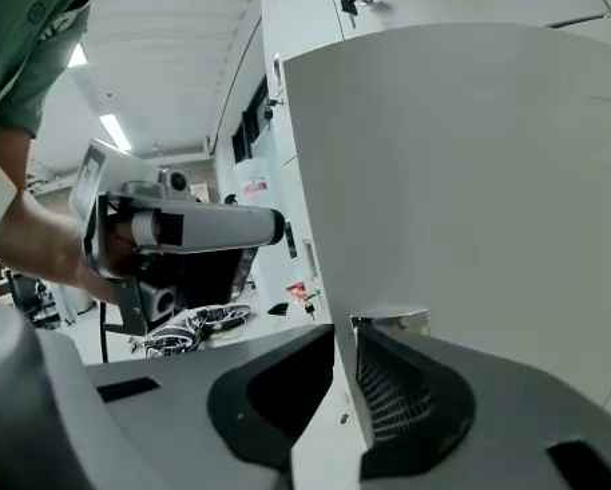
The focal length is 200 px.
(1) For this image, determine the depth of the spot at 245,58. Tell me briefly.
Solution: About 1.66 m from the camera.
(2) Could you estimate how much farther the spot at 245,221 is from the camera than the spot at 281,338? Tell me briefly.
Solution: That's about 0.03 m.
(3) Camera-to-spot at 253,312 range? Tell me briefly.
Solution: It's about 1.93 m away.
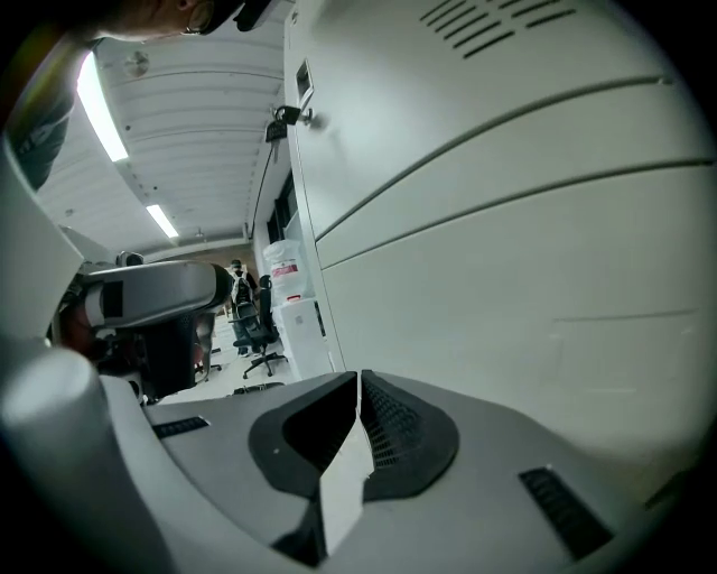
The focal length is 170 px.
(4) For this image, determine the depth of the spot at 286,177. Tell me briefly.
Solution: About 2.10 m from the camera.
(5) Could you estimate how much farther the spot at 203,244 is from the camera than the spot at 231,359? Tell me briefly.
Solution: That's about 0.56 m.
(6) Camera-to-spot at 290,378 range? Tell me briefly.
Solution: It's about 1.70 m away.
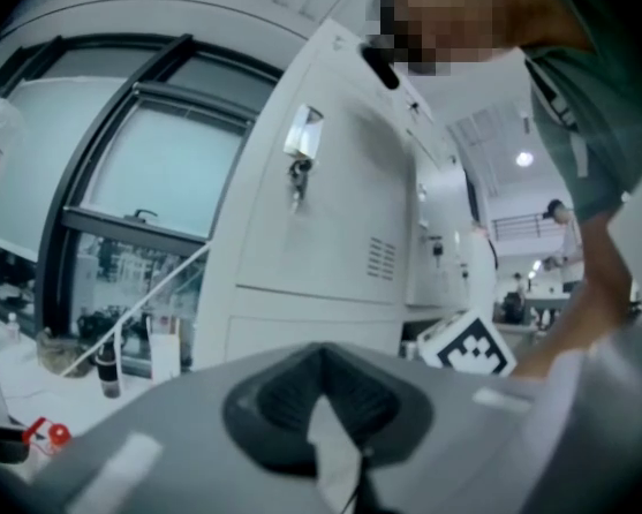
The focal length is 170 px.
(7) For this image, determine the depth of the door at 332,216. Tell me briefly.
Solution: About 0.22 m from the camera.
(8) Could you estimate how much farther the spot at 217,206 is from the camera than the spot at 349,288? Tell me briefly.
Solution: That's about 0.52 m.
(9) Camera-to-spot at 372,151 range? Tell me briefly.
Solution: It's about 0.28 m away.
